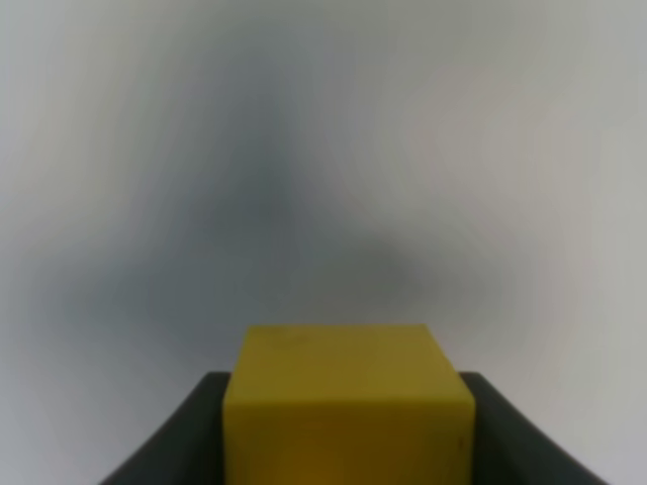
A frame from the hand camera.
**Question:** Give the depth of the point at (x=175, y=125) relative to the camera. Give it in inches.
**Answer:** Around 6.3in.

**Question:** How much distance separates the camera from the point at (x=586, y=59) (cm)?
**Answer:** The depth is 15.5cm.

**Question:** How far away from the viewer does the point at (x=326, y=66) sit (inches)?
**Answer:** Maybe 6.2in.

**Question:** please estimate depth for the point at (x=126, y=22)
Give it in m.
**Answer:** 0.155m or so.

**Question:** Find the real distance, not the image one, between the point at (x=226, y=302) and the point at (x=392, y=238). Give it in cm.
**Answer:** The distance is about 5.1cm.

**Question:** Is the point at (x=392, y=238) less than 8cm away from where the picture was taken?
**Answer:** no

